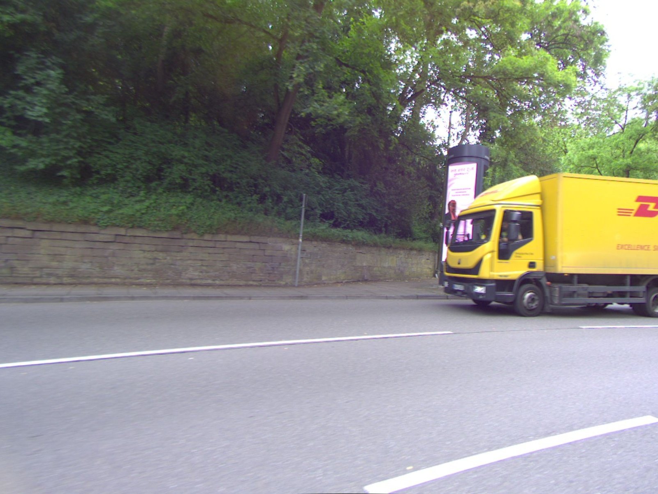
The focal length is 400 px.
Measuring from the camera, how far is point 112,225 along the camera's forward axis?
1146 centimetres

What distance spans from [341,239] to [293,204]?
220 centimetres

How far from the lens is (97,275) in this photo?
36.8 feet

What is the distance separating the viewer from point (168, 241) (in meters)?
12.1

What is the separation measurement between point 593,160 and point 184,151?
144 ft

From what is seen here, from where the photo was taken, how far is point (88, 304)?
798 centimetres

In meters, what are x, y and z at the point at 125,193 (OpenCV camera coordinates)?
(-5.95, -1.50, 12.26)

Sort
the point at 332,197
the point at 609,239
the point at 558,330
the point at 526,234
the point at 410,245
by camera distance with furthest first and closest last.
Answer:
the point at 410,245 → the point at 332,197 → the point at 609,239 → the point at 526,234 → the point at 558,330

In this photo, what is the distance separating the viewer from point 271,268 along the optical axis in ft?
42.8

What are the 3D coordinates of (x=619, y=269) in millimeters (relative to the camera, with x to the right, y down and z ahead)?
(6967, 523, 9330)

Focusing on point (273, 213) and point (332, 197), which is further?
point (332, 197)

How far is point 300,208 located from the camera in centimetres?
1503

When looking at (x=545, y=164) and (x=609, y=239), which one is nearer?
(x=609, y=239)

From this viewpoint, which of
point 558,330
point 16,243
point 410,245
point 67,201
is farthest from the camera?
point 410,245

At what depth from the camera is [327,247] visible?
14.7 metres

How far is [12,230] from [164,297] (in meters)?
4.64

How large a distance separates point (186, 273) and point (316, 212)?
17.5 feet

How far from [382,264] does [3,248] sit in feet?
40.5

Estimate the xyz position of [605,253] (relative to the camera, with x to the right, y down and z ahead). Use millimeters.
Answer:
(6569, 144, 9251)

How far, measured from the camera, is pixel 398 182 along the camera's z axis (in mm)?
18248

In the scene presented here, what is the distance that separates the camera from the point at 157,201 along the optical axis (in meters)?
12.4

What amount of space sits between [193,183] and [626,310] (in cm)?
1311

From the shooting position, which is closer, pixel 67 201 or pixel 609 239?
pixel 609 239
